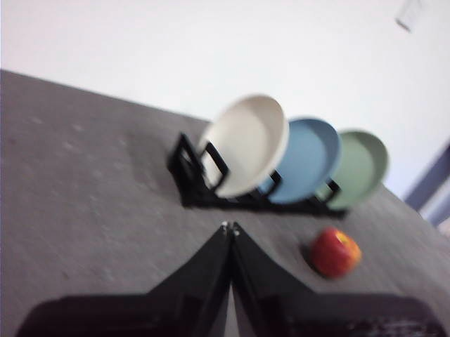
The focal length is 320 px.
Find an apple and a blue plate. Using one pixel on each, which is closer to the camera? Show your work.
Apple: at (335, 252), depth ~ 49.3 cm
Blue plate: at (311, 158), depth ~ 61.9 cm
Depths: 49.3 < 61.9
Answer: apple
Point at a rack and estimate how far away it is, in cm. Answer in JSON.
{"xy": [185, 165], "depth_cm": 55.0}
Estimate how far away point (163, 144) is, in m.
0.666
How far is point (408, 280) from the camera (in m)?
0.628
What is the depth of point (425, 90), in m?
1.245
